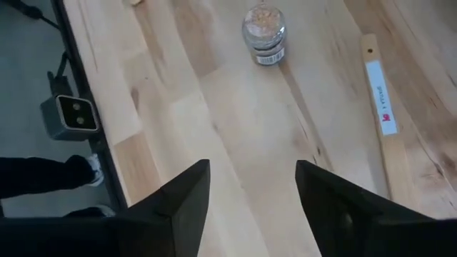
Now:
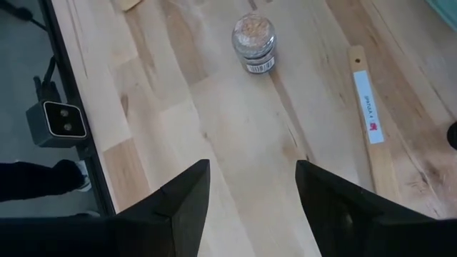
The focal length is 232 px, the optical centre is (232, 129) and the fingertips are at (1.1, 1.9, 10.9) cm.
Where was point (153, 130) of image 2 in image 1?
[164, 124]
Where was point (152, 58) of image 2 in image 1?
[161, 52]
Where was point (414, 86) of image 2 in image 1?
[429, 75]
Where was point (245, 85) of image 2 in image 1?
[254, 77]
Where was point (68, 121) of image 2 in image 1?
[80, 114]
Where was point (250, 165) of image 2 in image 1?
[261, 159]
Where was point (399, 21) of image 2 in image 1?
[414, 7]
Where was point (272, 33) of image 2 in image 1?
[283, 23]
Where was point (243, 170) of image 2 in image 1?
[254, 163]
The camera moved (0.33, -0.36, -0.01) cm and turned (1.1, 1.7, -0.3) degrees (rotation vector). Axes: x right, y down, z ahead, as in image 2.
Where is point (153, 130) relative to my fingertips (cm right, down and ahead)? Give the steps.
Match in image 1: (164, 124)
Lens distortion: small
Corrected for the turn = (164, 124) rotated by (-1.1, -1.7, 0.3) degrees = (156, 128)
Shift in x = 156 - 153 = 3 px, too small to triangulate
Depth by eye ≈ 27.5 cm
Right of the camera = (x - centre x) · depth / focal length = (153 - 232) · 27.5 / 232 = -9.4 cm
Down from the camera = (y - centre y) · depth / focal length = (130 - 129) · 27.5 / 232 = 0.1 cm
Offset = (right, down, depth) - fingertips = (-9.4, 0.1, 27.5) - (1.1, 1.9, 10.9) = (-10.5, -1.8, 16.6) cm
Between the fingers? no
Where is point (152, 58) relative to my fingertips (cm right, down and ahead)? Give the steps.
Match in image 1: (161, 52)
Lens distortion: small
Corrected for the turn = (161, 52) rotated by (-1.1, -1.7, 0.3) degrees = (154, 56)
Shift in x = 154 - 152 = 2 px, too small to triangulate
Depth by eye ≈ 28.6 cm
Right of the camera = (x - centre x) · depth / focal length = (152 - 232) · 28.6 / 232 = -9.9 cm
Down from the camera = (y - centre y) · depth / focal length = (58 - 129) · 28.6 / 232 = -8.8 cm
Offset = (right, down, depth) - fingertips = (-9.9, -8.8, 28.6) - (1.1, 1.9, 10.9) = (-11.0, -10.7, 17.7) cm
Between the fingers? no
